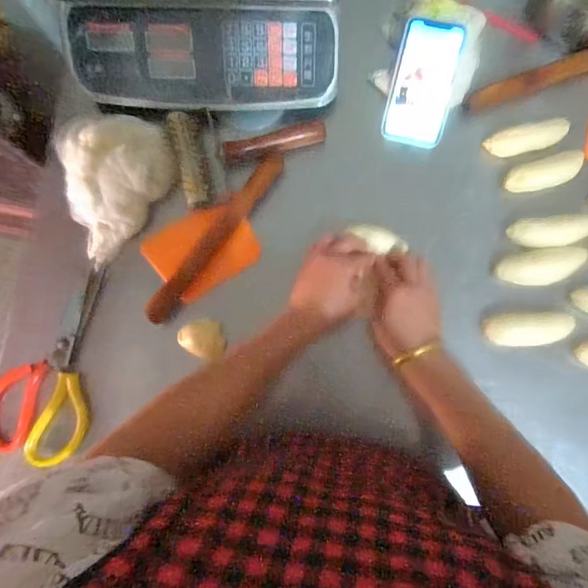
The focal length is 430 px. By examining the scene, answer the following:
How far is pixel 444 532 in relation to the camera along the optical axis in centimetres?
24.4

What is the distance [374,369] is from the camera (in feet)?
1.368

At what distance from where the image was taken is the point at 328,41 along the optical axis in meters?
0.504

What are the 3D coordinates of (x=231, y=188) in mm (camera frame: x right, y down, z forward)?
(-74, -128, 516)

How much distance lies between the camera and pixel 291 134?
52.6cm

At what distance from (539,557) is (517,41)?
0.612 m

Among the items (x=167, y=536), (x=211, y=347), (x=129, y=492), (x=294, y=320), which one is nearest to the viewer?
(x=167, y=536)

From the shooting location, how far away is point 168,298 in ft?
1.677

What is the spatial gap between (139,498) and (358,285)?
0.286 m

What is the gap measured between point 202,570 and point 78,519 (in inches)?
3.15

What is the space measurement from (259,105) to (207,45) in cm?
8.9

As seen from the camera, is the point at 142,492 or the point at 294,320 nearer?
the point at 142,492

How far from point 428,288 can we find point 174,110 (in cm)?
37.4

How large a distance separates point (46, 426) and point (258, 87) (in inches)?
18.72

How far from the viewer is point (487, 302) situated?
1.649 ft

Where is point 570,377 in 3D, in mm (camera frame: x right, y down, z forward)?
(325, 97, 482)

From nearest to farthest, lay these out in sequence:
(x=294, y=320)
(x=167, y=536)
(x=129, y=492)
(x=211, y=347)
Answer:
1. (x=167, y=536)
2. (x=129, y=492)
3. (x=294, y=320)
4. (x=211, y=347)

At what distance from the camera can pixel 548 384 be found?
481 millimetres

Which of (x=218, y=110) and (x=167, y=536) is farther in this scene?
(x=218, y=110)

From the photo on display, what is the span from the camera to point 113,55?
1.676ft

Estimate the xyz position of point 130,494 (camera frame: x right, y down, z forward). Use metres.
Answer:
(-0.095, 0.117, 0.256)

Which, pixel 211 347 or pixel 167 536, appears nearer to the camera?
pixel 167 536

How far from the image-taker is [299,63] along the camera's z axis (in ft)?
1.688
